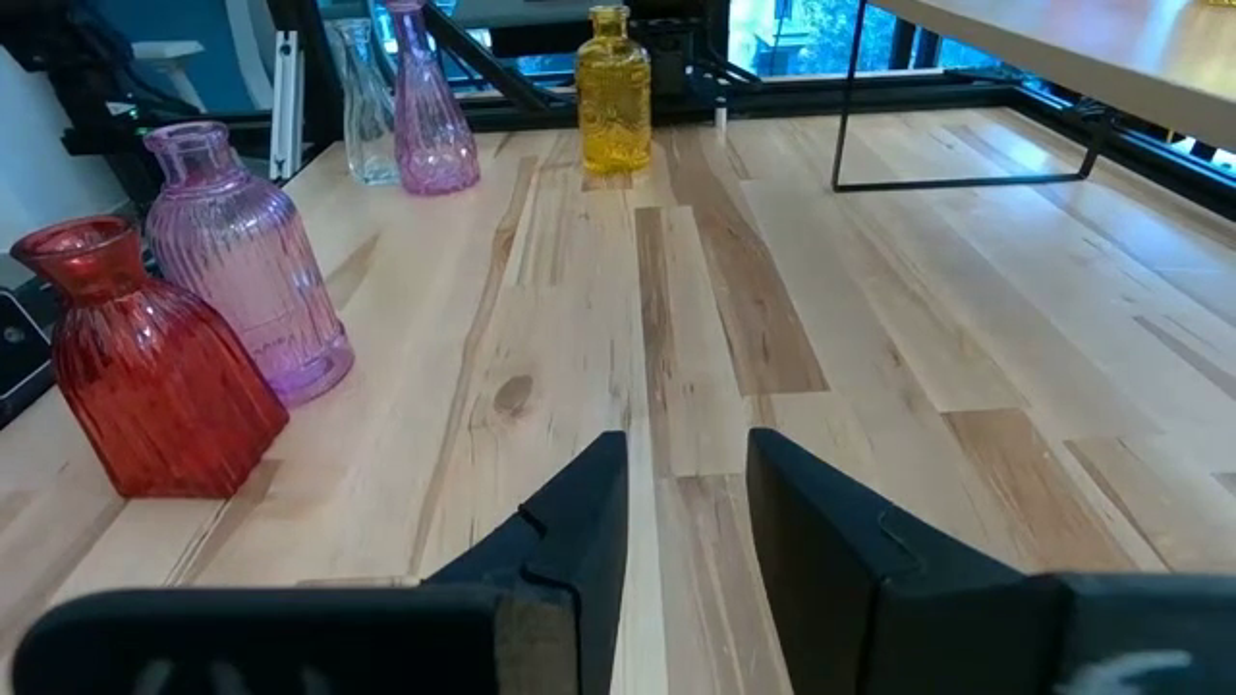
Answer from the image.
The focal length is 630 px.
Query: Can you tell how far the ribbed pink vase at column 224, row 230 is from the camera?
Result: 265 mm
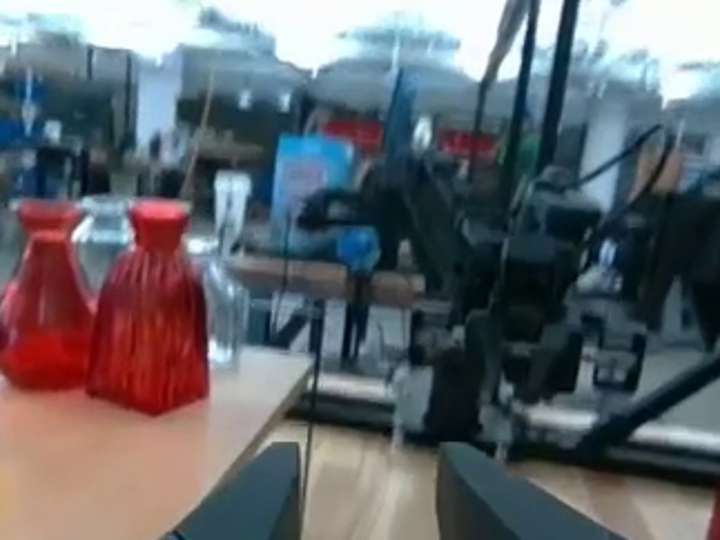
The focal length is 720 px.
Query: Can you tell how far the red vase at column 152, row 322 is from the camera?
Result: 392 mm
